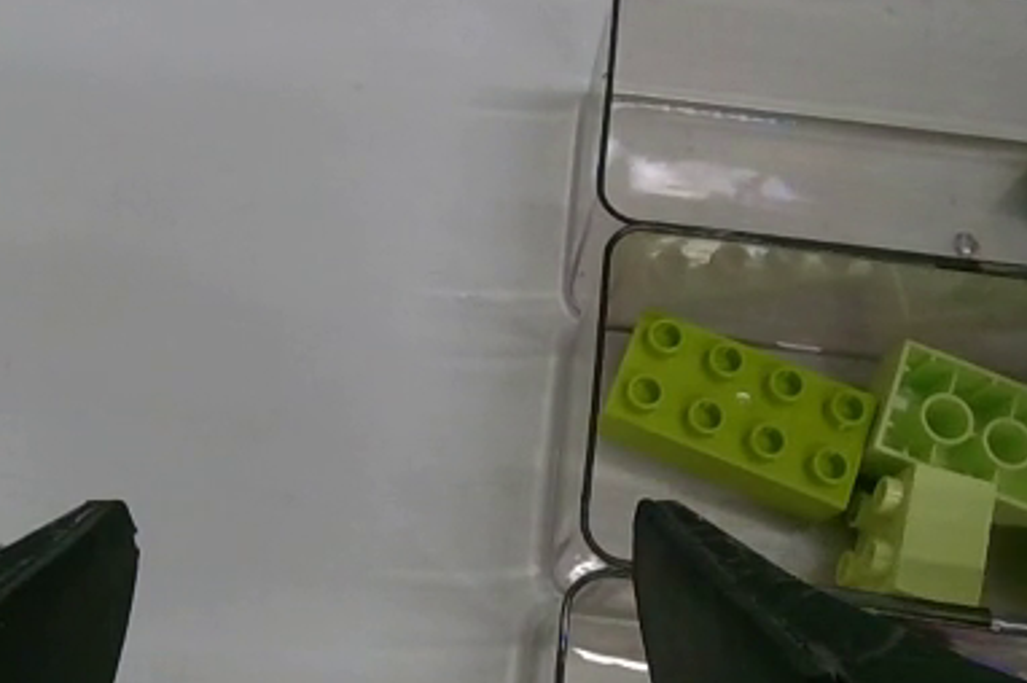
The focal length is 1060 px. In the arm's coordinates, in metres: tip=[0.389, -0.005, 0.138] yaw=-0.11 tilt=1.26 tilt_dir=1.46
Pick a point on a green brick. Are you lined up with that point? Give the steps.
Green brick: at (697, 399)
Where the gripper would land, going straight down: (393, 650)
Gap right in the image ~ 0.075 m
Gap up in the image ~ 0.056 m
Image right, in the arm's axes = (cos(yaw), sin(yaw)) = (cos(-0.11), sin(-0.11)) = (0.994, -0.110)
Image up, in the arm's axes = (-sin(yaw), cos(yaw)) = (0.110, 0.994)
Move = gap right * image right + gap up * image up = 0.075 * (0.994, -0.110) + 0.056 * (0.110, 0.994) = (0.081, 0.047) m
Goal = tip + move = (0.389, -0.005) + (0.081, 0.047) = (0.470, 0.042) m
Length of the move = sqrt(0.081**2 + 0.047**2) = 0.094 m
Lined up (within 0.02 m)? 0.094 >= 0.02, so no
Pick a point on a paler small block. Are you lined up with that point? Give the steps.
Paler small block: at (926, 520)
Where the gripper would land, going straight down: (393, 650)
Gap right in the image ~ 0.123 m
Gap up in the image ~ 0.023 m
Image right, in the arm's axes = (cos(yaw), sin(yaw)) = (cos(-0.11), sin(-0.11)) = (0.994, -0.110)
Image up, in the arm's axes = (-sin(yaw), cos(yaw)) = (0.110, 0.994)
Move = gap right * image right + gap up * image up = 0.123 * (0.994, -0.110) + 0.023 * (0.110, 0.994) = (0.125, 0.009) m
Goal = tip + move = (0.389, -0.005) + (0.125, 0.009) = (0.514, 0.004) m
Length of the move = sqrt(0.125**2 + 0.009**2) = 0.125 m
Lined up (within 0.02 m)? 0.125 >= 0.02, so no
